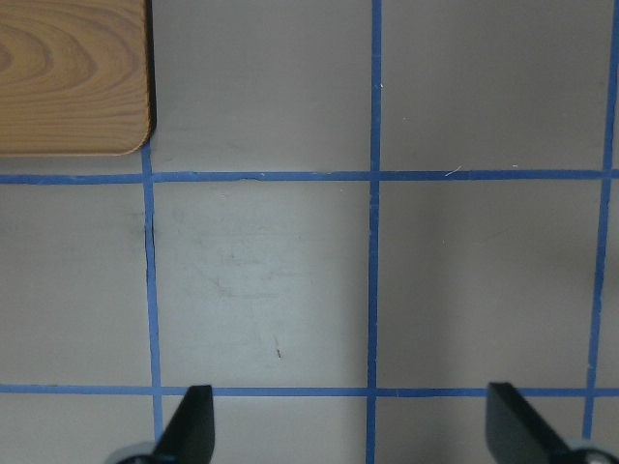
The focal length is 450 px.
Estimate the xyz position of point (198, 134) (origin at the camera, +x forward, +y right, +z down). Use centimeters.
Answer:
(46.8, -12.0, -10.1)

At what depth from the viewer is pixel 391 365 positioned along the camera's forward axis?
1.609 feet

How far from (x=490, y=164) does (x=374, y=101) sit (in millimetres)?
137

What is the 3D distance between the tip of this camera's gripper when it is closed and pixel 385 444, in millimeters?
391

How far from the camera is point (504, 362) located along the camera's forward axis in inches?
19.18

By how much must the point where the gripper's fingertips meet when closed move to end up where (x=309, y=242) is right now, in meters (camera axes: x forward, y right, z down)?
(0.317, -0.016, -0.047)

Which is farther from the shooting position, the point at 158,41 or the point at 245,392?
the point at 245,392

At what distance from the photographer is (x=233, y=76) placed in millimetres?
461

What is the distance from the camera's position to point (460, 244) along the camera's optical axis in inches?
18.68

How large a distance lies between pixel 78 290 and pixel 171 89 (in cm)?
24.0

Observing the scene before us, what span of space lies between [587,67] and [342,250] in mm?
311

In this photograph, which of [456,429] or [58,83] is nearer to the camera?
[58,83]

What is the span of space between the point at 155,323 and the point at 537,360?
41.9 cm

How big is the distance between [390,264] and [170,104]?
28.5 cm

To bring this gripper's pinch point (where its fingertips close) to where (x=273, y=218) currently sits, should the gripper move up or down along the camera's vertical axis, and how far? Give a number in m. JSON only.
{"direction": "up", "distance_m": 0.072}

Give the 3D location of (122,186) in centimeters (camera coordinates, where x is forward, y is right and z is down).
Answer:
(47.6, -20.4, -4.8)

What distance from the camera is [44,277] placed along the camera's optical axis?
0.49 m

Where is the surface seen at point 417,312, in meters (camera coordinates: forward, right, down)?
(0.483, 0.112, 0.088)

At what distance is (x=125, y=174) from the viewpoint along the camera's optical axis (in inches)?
18.67

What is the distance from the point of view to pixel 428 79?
45.7cm

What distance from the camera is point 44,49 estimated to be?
18.10 inches

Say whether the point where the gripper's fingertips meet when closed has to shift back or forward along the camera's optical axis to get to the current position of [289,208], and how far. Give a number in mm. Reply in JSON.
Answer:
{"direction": "forward", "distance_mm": 314}

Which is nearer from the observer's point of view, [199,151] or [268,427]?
[199,151]

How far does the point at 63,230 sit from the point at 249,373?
0.835ft

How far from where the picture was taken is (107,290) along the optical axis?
1.603 ft
